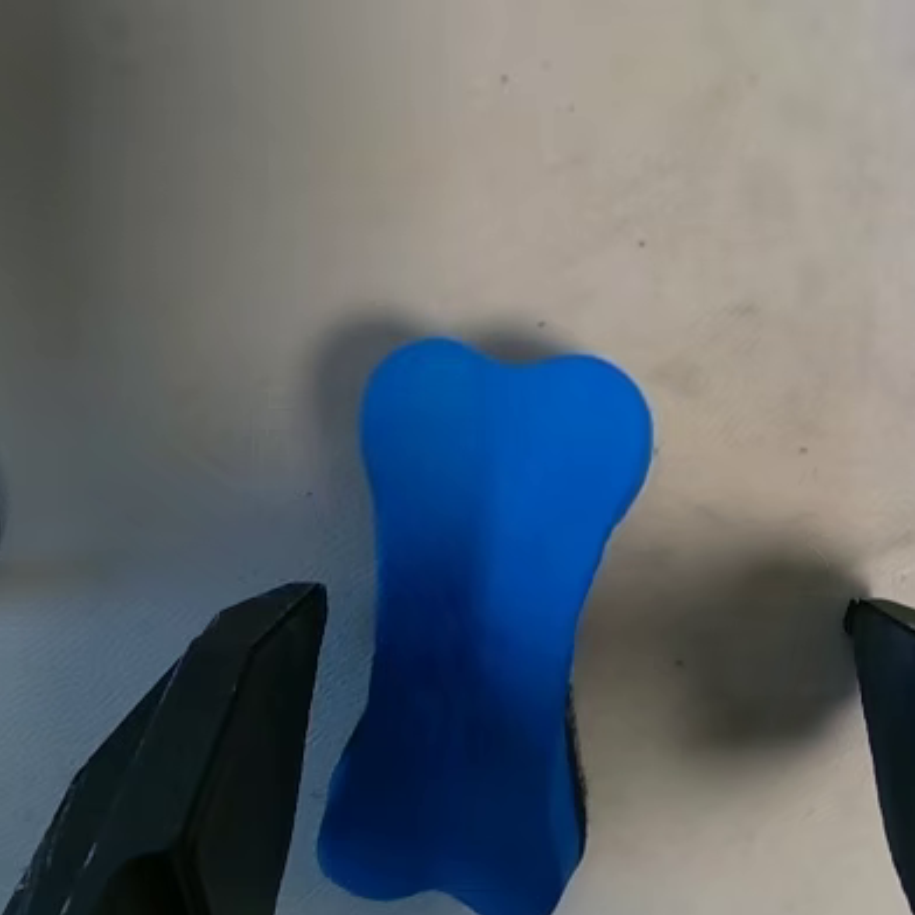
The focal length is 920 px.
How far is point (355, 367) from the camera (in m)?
0.138
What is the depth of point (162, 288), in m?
0.137
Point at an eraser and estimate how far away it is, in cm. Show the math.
Pixel: (484, 626)
Endpoints: (448, 895), (514, 362)
Size in pixels = √((514 − 448)² + (895 − 362)²) = 537 px
Actual size ≈ 7.8 cm
Distance from the camera = focal length × actual size / size in pixels = 920 × 7.8 / 537 = 13.4 cm
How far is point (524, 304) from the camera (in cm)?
13.7
